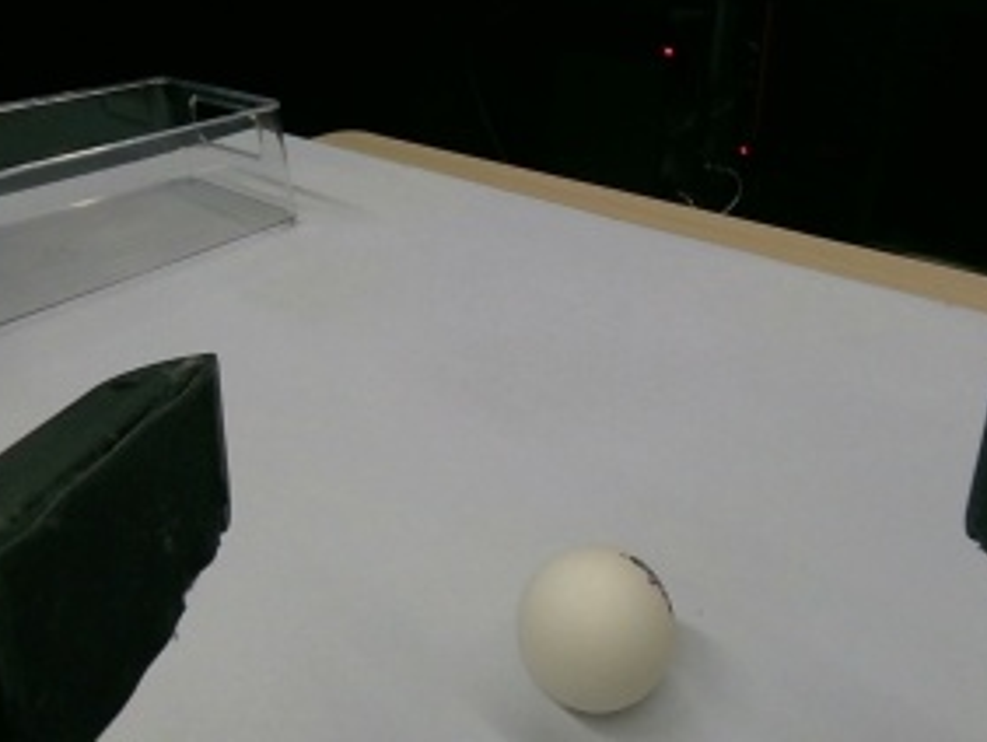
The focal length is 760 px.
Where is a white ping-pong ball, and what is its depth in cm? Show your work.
Pixel: (596, 628)
Endpoints: (519, 630), (673, 630)
Apparent size = 673 − 519 = 154 px
Real size ≈ 3.8 cm
Distance = focal length × real size / apparent size = 760 × 3.8 / 154 = 18.8 cm
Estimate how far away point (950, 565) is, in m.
0.237
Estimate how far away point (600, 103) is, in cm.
155.4
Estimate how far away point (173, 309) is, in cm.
40.6
